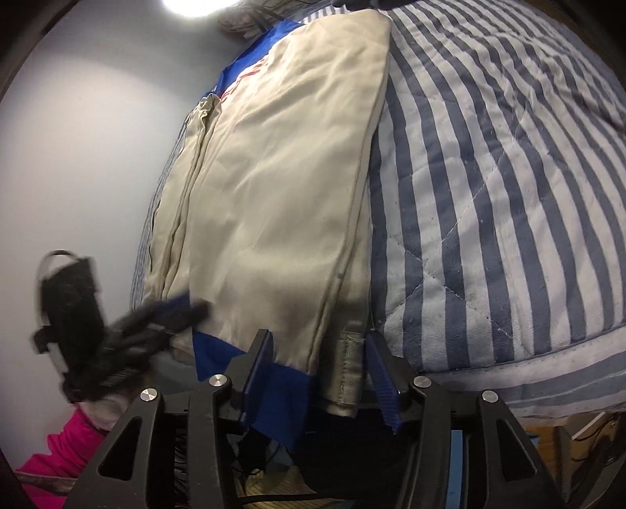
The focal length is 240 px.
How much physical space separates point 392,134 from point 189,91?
0.969m

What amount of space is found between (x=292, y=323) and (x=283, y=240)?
49 mm

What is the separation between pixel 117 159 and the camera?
50.0 cm

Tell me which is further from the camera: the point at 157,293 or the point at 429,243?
the point at 157,293

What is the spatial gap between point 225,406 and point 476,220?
13.0cm

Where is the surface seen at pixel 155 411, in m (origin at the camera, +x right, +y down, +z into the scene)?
(-0.050, 0.046, 0.056)

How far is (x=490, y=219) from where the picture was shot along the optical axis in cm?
8.9

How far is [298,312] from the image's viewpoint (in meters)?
0.122

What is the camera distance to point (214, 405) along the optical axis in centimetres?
6.4

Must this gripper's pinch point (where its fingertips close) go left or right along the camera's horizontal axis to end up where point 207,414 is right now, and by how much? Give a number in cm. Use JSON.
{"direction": "left", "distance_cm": 3.3}

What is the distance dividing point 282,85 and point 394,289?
0.868ft

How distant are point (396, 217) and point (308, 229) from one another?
0.050 metres

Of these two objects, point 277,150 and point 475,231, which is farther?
point 277,150

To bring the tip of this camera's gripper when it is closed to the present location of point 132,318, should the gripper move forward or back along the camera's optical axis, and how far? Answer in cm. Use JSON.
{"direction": "forward", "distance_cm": 2.8}

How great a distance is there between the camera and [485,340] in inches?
3.17

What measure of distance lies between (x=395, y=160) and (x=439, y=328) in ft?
0.330

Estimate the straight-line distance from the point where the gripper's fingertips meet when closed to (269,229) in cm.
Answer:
7.2

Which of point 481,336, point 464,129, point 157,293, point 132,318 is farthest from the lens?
point 157,293

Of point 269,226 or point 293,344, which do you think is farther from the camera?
point 269,226

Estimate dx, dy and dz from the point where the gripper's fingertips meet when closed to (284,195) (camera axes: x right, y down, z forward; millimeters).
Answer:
(-20, -85, 23)

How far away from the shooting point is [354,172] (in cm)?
13.1

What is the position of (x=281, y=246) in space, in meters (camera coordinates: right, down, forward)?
(-0.018, -0.014, 0.142)

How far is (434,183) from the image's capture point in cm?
11.4

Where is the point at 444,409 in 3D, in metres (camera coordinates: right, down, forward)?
(0.041, 0.044, 0.058)

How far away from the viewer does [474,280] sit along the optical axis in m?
0.091

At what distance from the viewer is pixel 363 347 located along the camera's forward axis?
11.5 centimetres

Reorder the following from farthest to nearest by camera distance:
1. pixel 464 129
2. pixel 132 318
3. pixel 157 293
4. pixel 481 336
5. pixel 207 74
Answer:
pixel 207 74 > pixel 157 293 > pixel 132 318 > pixel 464 129 > pixel 481 336
